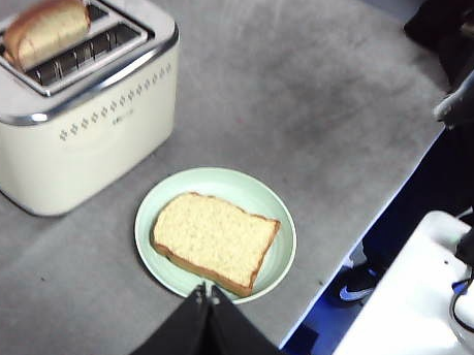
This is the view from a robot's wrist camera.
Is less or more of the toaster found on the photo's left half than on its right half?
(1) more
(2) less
1
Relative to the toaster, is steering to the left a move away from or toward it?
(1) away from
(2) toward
2
